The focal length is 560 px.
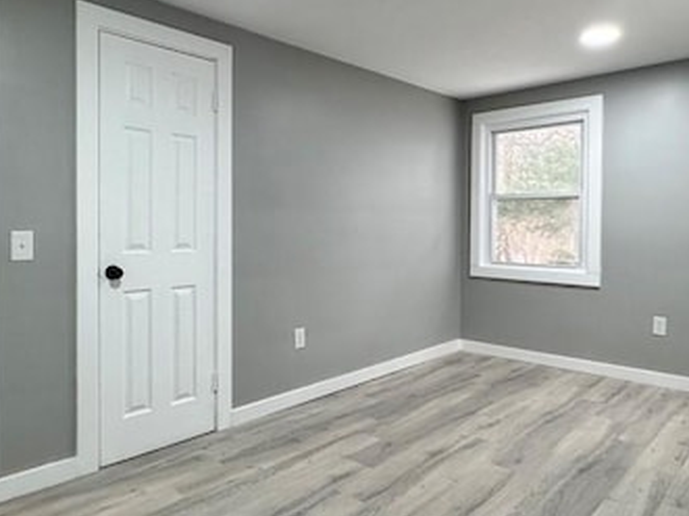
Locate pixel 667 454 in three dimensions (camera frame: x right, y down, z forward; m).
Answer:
(1.61, 0.97, 2.82)

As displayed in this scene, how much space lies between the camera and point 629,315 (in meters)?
4.06

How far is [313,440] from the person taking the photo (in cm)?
304

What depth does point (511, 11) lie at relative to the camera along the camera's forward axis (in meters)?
2.87

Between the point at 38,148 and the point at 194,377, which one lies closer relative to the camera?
the point at 38,148

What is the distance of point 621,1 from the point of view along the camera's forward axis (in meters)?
2.71

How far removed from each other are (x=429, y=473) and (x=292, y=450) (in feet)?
2.34

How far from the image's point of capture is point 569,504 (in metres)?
2.35

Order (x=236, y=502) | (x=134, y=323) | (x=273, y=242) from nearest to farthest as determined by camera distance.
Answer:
(x=236, y=502)
(x=134, y=323)
(x=273, y=242)

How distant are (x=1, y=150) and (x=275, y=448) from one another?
187 centimetres

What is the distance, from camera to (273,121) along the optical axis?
3413 millimetres

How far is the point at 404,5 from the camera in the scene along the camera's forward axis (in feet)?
9.27

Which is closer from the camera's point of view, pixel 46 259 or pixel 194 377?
pixel 46 259

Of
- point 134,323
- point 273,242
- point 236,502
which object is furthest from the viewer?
point 273,242

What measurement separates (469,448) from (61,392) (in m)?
1.96

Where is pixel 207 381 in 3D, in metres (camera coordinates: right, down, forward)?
(-0.74, 0.67, 3.14)

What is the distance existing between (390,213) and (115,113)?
220 cm

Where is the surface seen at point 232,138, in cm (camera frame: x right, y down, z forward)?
(-63, -68, 318)

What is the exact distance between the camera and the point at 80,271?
2.61 metres

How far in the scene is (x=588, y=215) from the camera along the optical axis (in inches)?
166

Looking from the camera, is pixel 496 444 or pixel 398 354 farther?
pixel 398 354

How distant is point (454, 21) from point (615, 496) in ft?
8.05

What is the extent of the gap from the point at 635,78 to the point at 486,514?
3213 millimetres
